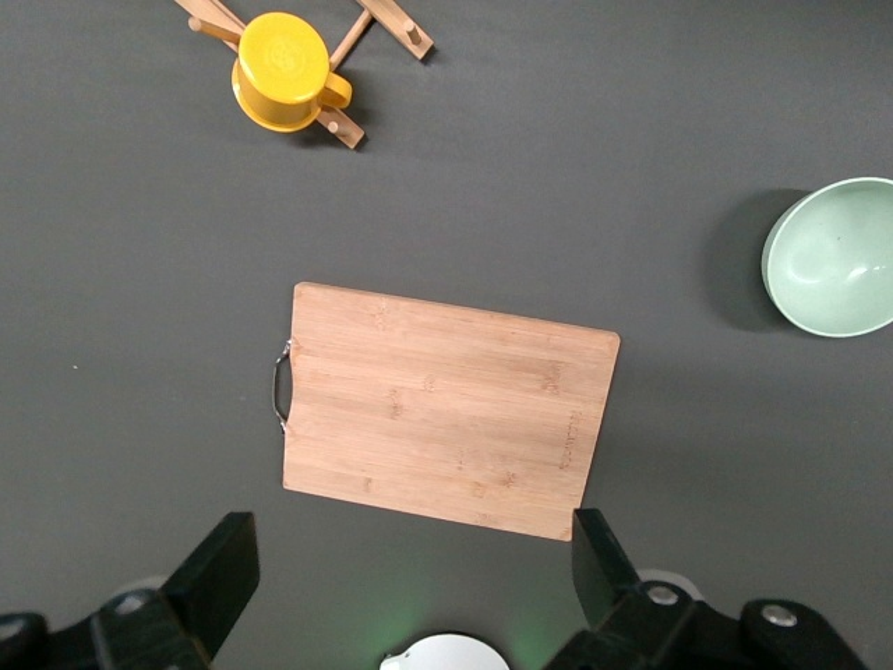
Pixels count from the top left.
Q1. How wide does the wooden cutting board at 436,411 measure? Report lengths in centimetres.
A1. 32.4 centimetres

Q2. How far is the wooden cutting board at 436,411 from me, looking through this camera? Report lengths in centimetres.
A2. 57.0 centimetres

